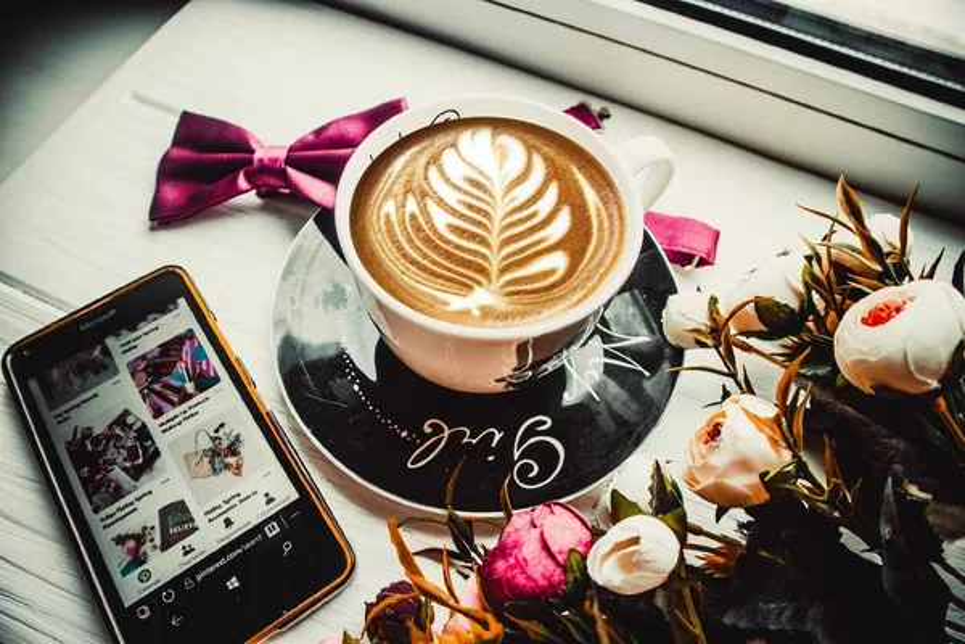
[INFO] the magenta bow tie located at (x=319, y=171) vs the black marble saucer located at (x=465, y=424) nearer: The black marble saucer.
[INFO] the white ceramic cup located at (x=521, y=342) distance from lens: 34 cm.
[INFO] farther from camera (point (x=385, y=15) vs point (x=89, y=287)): Point (x=385, y=15).
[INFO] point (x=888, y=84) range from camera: 43 cm.
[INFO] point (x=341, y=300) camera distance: 41 cm.
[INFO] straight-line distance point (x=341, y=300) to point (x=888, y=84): 24 cm.
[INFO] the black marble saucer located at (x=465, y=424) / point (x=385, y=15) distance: 23 cm.
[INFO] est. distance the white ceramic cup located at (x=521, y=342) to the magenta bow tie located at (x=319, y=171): 14 cm.
